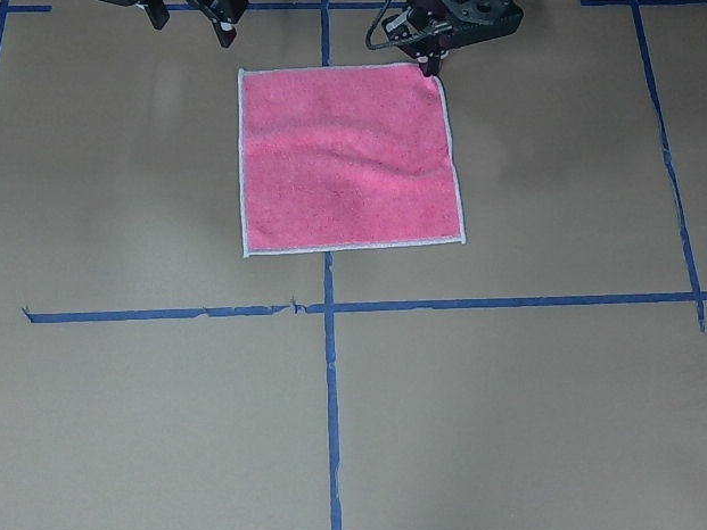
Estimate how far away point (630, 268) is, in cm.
87.1
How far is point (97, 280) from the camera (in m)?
0.840
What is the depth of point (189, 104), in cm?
92.9
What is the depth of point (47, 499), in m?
0.749
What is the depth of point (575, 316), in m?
0.844
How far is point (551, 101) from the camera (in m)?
0.959
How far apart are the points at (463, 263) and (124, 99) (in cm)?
44.1
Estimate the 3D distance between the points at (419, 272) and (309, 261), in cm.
12.1
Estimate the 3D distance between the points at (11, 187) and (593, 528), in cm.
71.1
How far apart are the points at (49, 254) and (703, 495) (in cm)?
71.4
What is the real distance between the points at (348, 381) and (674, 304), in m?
0.361
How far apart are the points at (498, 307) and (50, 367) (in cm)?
46.6
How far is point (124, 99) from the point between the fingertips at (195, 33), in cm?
16.4
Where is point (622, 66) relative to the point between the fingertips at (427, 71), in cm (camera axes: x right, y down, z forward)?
24.3, -1.0, 2.2
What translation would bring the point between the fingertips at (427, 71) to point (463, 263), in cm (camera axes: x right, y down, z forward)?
3.5, 22.7, -9.3
